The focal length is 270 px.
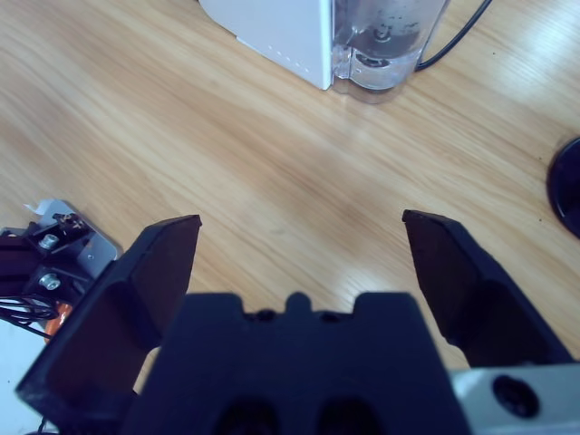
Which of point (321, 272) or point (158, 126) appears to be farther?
point (158, 126)

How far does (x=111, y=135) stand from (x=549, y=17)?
50.6cm

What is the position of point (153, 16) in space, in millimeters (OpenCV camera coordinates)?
(-178, -265, 326)

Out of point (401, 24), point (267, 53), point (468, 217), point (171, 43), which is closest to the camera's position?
point (401, 24)

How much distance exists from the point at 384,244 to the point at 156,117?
0.293 m

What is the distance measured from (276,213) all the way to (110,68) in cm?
28.1

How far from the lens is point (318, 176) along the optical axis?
11.10 inches

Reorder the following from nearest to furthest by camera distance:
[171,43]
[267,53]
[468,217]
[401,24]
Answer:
[401,24] → [468,217] → [267,53] → [171,43]

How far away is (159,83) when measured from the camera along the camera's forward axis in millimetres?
316

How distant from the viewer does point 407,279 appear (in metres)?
0.261

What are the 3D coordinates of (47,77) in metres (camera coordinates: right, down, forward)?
(-0.326, -0.200, 0.338)

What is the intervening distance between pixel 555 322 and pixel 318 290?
0.220 metres

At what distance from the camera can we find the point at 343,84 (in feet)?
0.907

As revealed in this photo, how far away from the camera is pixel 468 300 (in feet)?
0.252

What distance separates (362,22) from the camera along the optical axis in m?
0.191

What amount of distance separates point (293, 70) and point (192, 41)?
13.2 centimetres

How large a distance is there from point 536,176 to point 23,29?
2.206ft

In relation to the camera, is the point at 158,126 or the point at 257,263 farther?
the point at 158,126

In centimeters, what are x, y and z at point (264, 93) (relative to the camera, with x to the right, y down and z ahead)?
(-3.7, -15.2, 29.9)

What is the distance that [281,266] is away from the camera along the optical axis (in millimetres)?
277

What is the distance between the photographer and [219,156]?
297 millimetres

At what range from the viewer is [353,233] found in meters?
0.272

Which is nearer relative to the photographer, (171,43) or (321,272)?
(321,272)
